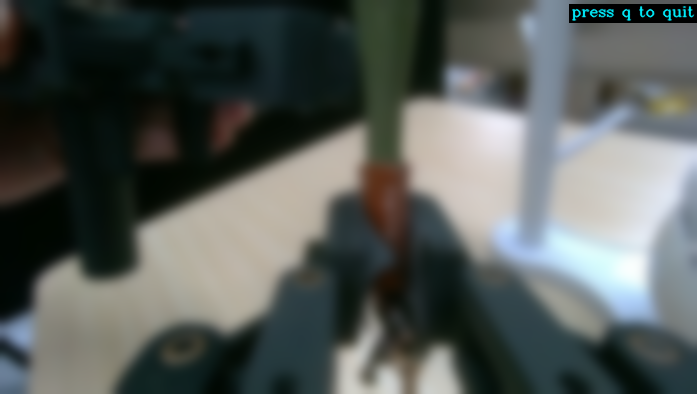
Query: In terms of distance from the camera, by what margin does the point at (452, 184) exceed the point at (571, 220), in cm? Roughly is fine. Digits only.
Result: 8
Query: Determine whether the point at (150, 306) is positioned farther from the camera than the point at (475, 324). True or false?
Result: True
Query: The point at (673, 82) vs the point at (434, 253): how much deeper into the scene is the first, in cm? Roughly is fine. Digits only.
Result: 117
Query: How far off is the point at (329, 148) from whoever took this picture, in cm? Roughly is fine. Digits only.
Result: 51
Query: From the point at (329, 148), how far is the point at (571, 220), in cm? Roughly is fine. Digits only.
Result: 31
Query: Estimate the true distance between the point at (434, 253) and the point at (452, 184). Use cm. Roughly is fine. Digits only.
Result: 32
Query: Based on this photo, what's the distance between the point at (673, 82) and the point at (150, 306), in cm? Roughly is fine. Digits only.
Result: 168
